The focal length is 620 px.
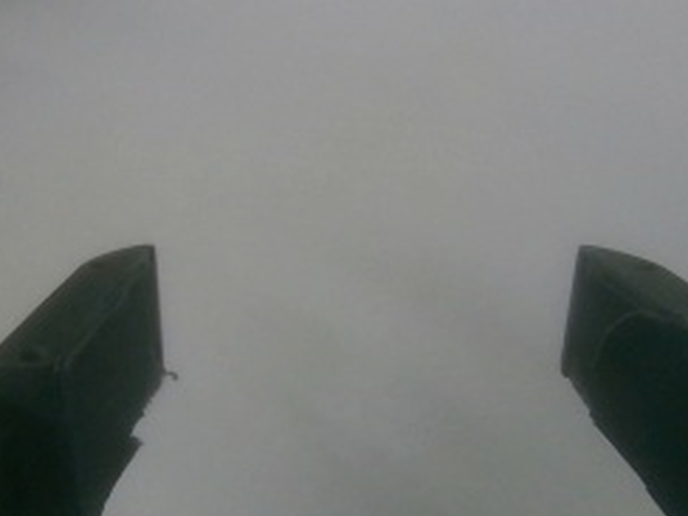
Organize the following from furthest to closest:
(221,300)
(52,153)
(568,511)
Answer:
(52,153), (221,300), (568,511)

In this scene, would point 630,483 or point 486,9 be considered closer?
point 630,483

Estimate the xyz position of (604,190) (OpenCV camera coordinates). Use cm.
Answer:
(9.0, -2.4, 21.7)

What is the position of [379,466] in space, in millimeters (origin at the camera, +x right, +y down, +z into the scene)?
(9, 53, 157)

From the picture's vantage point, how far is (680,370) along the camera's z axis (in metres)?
0.076

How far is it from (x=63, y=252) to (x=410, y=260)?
0.117m

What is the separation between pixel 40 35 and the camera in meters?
0.296

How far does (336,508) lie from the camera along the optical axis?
150mm

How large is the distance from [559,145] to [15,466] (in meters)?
0.214

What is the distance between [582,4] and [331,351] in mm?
223

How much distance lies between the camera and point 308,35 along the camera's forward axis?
0.940 ft

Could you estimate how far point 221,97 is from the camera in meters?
0.257

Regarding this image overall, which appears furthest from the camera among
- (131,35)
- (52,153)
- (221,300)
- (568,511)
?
(131,35)

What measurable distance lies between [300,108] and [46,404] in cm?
20.3

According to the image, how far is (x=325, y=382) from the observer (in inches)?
6.78

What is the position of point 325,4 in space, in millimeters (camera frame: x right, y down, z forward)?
(-10, -128, 305)

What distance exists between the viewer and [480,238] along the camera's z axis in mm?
204

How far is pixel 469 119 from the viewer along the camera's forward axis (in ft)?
0.800

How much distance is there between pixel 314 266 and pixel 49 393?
0.137 m

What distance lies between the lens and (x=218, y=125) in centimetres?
24.5

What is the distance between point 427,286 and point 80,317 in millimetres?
132

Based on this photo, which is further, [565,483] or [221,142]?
[221,142]
